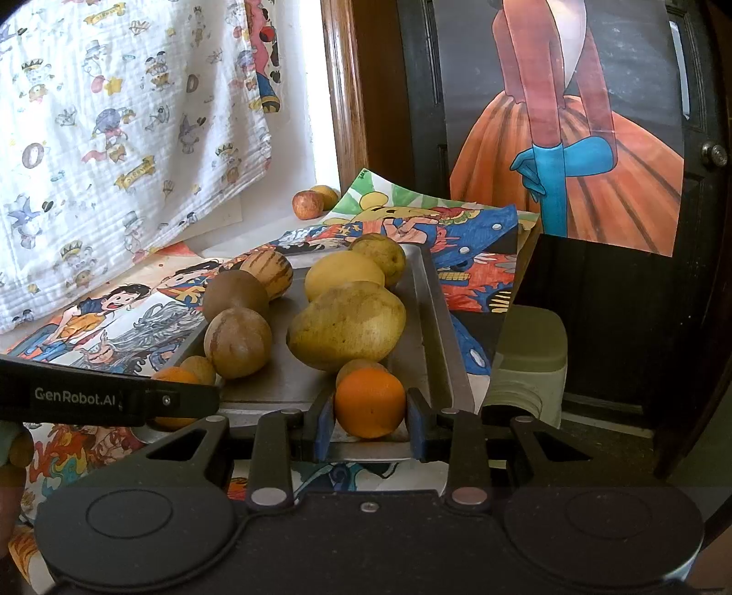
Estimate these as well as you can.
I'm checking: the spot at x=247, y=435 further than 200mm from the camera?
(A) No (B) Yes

(A)

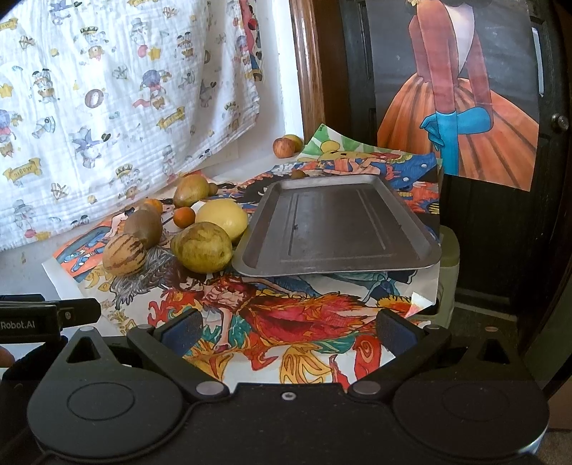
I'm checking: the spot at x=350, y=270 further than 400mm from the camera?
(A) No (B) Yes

(A)

